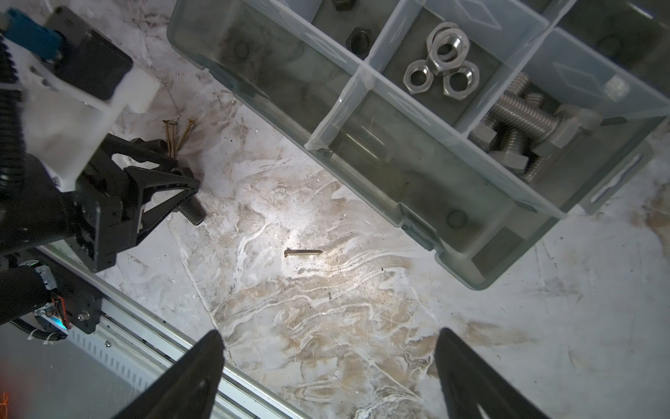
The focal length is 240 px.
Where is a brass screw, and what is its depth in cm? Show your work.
Position in the image: (289, 252)
Edge pixels: (284, 253), (321, 250)
Size in the image = √((321 − 284)² + (253 − 250)²) = 37 px
Actual size ≈ 4.0 cm
Distance from the camera = focal length × actual size / size in the image = 240 × 4.0 / 37 = 25.9 cm
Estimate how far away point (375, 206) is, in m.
0.167
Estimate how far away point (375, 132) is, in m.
0.203
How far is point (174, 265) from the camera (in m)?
0.291
